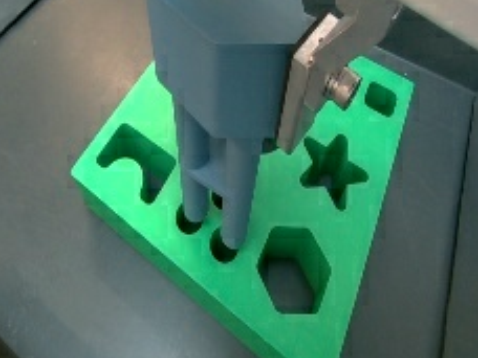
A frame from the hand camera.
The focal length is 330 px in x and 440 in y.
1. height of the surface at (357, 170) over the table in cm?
~4.5cm.
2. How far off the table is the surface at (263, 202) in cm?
~5.0cm.
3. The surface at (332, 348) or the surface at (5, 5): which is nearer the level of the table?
The surface at (5, 5).
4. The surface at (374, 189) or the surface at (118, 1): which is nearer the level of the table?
The surface at (118, 1).
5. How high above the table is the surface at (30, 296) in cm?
~0.0cm.
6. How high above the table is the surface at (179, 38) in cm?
~19.8cm.
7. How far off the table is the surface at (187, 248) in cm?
~4.9cm.
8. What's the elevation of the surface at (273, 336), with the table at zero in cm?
~4.9cm.
